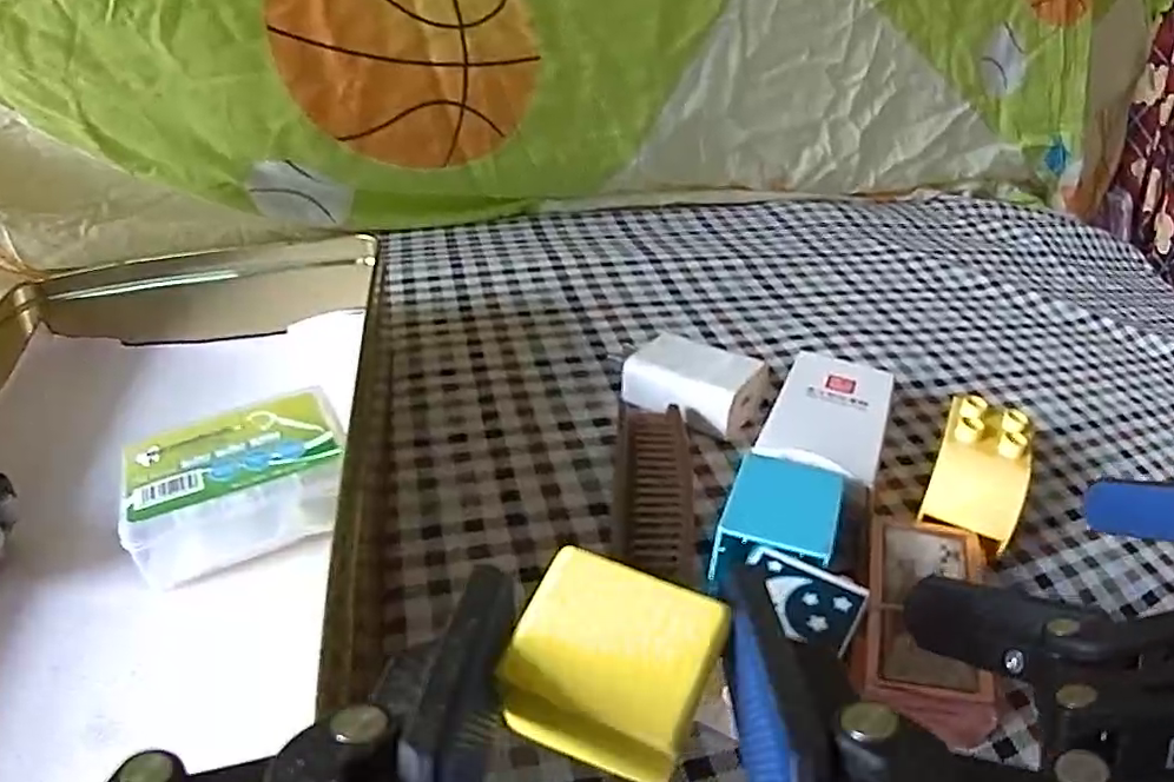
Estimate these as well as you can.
[INFO] the yellow block near 611,655 grip opening: 3 centimeters
[INFO] the yellow block near 611,655 range from camera: 10 centimeters
